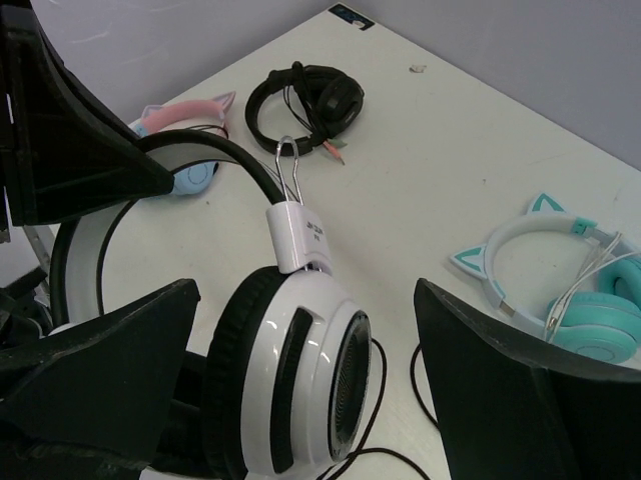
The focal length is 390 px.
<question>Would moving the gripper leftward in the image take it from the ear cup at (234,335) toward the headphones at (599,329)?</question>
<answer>no</answer>
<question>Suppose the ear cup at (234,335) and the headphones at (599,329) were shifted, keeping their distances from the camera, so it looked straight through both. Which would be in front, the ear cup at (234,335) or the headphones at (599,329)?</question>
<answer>the ear cup</answer>
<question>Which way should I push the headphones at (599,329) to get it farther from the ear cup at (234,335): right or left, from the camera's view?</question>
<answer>right</answer>
